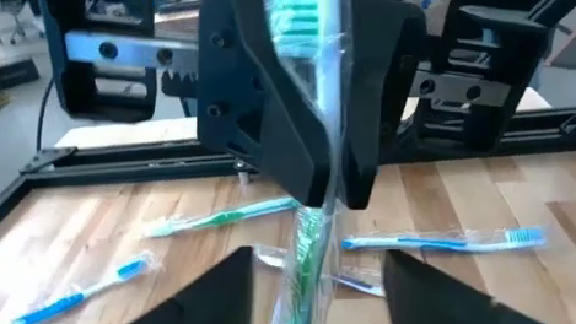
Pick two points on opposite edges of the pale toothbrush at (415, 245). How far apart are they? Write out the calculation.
Actual size ≈ 18.1 cm
Edges: (344, 249), (545, 238)
Apparent size = √((545 - 344)² + (249 - 238)²) = 201 px
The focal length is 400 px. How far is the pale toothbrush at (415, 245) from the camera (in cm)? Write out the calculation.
Depth = focal length · actual size / apparent size = 400 · 18.1 / 201 = 36.0 cm
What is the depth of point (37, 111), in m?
3.230
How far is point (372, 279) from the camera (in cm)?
34.7
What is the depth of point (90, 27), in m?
0.148
